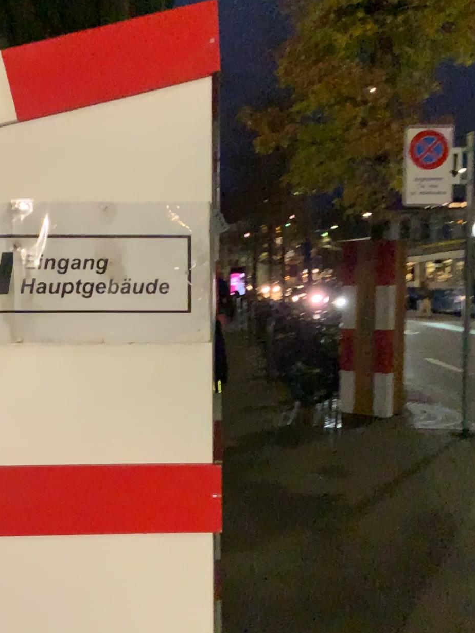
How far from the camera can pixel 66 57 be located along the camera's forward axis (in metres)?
1.68

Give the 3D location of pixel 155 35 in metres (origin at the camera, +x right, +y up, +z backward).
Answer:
(-0.17, 0.58, -1.69)

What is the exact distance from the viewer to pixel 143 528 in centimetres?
173

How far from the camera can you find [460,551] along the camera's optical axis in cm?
459

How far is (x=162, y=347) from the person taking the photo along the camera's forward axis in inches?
68.8

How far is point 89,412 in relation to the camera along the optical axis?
174cm

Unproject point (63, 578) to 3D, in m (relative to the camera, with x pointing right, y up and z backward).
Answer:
(-0.37, -0.56, -1.74)

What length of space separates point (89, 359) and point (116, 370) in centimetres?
6

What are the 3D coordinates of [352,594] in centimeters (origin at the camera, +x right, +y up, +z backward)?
(55, -134, -395)

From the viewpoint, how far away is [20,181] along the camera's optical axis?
1.72 m

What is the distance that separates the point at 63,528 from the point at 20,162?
0.78 meters

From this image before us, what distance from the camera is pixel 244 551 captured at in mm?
4611

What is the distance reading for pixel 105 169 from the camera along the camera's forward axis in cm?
172

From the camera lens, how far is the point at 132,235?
1697mm
